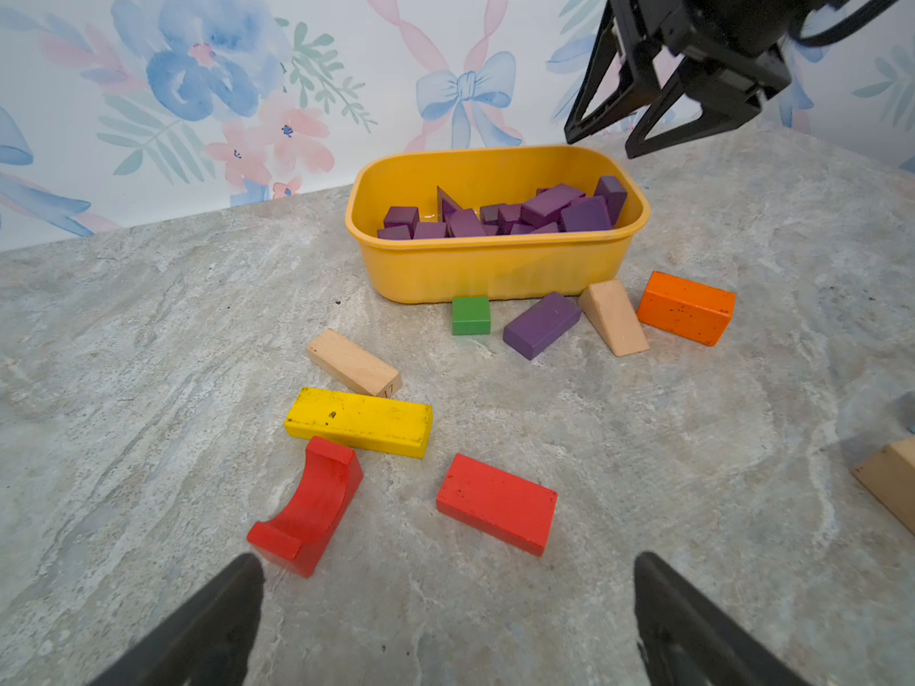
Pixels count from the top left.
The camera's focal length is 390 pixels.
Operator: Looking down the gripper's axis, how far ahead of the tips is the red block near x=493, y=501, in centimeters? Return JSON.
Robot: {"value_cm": 8.7}
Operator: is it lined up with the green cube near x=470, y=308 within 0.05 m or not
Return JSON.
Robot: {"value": true}
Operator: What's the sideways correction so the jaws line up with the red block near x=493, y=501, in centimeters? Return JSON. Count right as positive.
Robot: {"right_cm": 2.3}
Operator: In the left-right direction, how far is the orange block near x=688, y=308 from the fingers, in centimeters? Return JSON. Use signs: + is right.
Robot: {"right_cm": 17.5}
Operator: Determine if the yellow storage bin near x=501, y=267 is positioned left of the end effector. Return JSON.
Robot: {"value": false}
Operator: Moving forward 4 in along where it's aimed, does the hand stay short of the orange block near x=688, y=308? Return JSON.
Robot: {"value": true}
